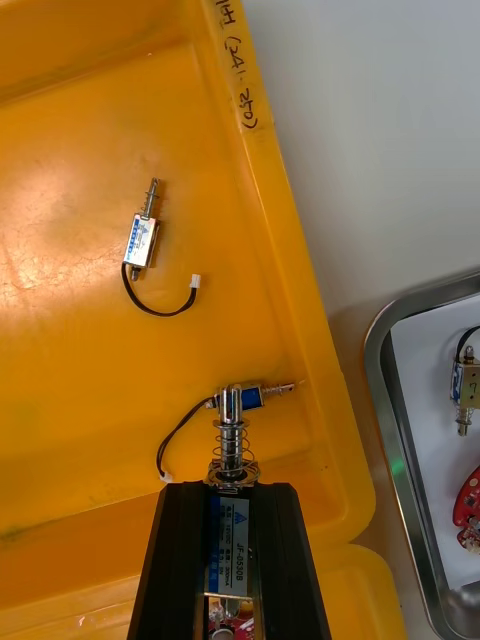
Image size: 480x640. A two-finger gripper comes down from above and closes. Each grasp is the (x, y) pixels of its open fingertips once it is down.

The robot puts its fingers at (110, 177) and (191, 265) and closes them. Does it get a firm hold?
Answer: Yes

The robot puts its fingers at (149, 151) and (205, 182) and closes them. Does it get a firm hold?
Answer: No

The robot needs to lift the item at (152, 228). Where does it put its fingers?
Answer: [[120, 215], [177, 231]]

